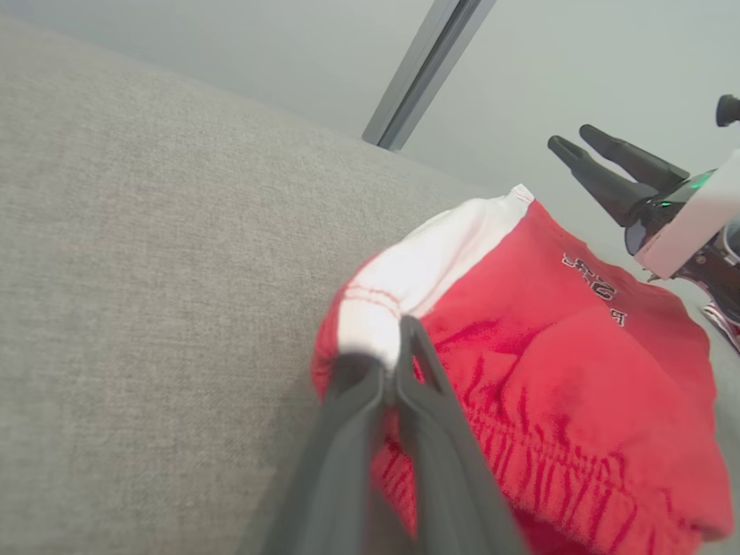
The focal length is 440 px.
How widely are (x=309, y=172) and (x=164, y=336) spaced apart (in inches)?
5.11

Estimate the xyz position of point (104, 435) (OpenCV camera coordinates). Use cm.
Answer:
(-6.0, 3.6, 10.0)

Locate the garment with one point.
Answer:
(565, 349)

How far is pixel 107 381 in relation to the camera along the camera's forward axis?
108 millimetres

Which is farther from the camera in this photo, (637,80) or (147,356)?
(637,80)

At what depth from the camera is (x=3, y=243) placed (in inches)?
4.79

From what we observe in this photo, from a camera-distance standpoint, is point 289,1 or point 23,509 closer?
point 23,509

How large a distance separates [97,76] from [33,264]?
12.4 cm

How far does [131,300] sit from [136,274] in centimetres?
1.0

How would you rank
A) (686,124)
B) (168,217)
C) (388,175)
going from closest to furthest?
(168,217)
(388,175)
(686,124)

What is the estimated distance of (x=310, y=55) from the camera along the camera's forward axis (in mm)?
532

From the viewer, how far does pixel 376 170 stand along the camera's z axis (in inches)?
10.64

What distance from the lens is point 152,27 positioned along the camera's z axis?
1.564ft

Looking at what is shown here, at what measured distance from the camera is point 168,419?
0.356 ft

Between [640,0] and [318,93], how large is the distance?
0.447 meters

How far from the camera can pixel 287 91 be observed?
558 mm

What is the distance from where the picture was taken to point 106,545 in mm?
86

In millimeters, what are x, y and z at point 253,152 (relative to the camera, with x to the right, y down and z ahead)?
(-57, -61, 219)
